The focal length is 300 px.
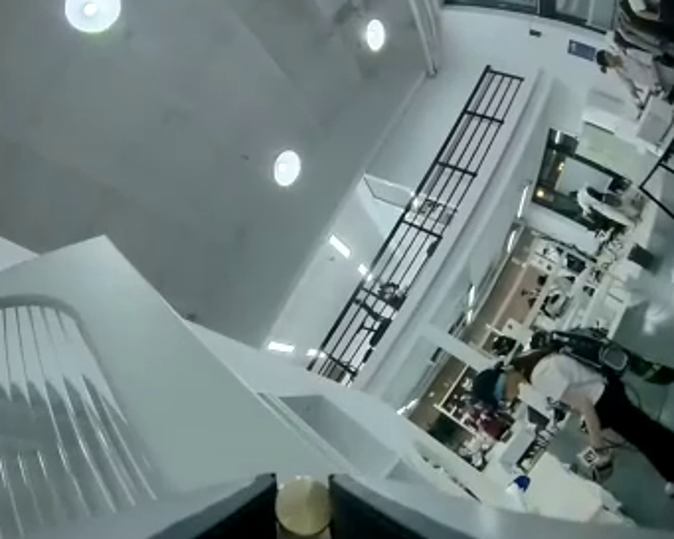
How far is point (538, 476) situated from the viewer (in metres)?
1.48

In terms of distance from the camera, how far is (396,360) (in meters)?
4.75

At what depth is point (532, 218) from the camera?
612.9 cm

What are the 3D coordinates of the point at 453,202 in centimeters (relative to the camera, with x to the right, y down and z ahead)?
(212.8, -126.3, 544.6)

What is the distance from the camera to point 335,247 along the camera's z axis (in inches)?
241.16

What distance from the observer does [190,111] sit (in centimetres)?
393.2

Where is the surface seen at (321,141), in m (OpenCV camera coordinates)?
(-0.275, -2.548, 5.846)

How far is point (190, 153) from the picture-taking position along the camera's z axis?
4171 millimetres

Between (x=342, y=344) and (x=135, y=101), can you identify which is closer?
(x=135, y=101)

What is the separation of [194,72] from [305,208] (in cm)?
317.4

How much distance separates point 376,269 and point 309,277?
1340 millimetres

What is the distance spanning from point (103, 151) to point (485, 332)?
715.8 centimetres

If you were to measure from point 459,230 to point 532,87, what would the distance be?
11.170ft

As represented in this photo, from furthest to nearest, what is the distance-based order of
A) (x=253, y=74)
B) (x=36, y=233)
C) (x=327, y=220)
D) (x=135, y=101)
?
(x=327, y=220) → (x=253, y=74) → (x=135, y=101) → (x=36, y=233)

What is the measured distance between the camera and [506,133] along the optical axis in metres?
5.14

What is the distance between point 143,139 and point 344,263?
431.8 centimetres

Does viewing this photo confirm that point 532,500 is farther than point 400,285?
No

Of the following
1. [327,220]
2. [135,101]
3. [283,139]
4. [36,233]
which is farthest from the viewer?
[327,220]

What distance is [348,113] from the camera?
6021 millimetres

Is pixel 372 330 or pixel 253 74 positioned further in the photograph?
pixel 372 330

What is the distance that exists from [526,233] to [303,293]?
4847 mm

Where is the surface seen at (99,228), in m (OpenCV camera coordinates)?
(-3.269, -0.719, 3.481)

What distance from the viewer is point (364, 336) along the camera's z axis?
18.111 feet
